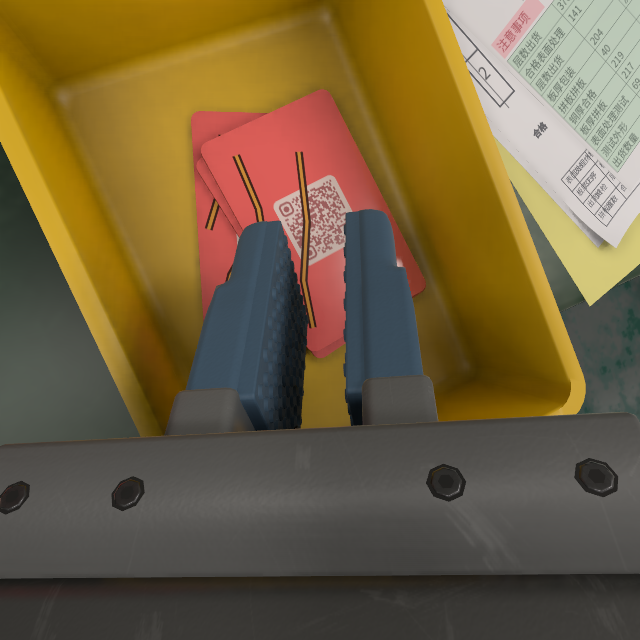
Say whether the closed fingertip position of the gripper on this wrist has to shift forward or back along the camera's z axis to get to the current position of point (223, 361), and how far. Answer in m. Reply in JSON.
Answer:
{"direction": "back", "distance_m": 0.042}

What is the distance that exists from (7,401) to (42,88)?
0.11 meters

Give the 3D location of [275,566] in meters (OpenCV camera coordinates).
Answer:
(-0.005, 0.029, 0.057)

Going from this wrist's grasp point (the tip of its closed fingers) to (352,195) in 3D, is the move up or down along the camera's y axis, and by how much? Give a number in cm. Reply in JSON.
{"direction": "up", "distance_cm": 3.4}

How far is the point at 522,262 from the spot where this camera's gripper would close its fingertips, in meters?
0.06

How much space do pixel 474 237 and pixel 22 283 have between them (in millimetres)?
157

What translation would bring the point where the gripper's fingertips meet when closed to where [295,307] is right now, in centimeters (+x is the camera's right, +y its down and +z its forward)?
(-0.8, 1.0, -0.6)

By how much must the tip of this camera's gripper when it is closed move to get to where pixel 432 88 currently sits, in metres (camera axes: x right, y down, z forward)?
(0.034, -0.060, 0.020)

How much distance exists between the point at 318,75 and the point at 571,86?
4.52 inches

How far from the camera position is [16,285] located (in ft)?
0.55

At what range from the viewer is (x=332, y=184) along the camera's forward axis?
0.594 feet

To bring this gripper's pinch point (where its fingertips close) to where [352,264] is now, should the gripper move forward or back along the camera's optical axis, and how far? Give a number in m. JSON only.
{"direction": "back", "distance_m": 0.029}

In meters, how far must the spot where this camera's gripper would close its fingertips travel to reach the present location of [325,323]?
0.05

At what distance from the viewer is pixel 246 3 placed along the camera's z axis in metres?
0.17

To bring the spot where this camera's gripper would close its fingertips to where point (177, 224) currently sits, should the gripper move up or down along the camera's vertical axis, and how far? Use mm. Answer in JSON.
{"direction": "up", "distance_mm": 22}

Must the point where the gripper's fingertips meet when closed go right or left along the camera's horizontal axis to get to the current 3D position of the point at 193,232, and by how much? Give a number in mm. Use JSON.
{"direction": "left", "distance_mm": 47}

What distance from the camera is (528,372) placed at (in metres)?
0.17

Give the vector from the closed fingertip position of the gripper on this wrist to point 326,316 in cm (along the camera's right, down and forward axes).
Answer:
(0.1, 1.2, 5.0)

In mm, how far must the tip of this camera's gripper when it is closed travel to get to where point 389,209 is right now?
73

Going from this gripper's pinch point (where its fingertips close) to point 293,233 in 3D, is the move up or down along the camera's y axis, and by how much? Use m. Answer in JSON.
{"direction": "up", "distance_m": 0.019}
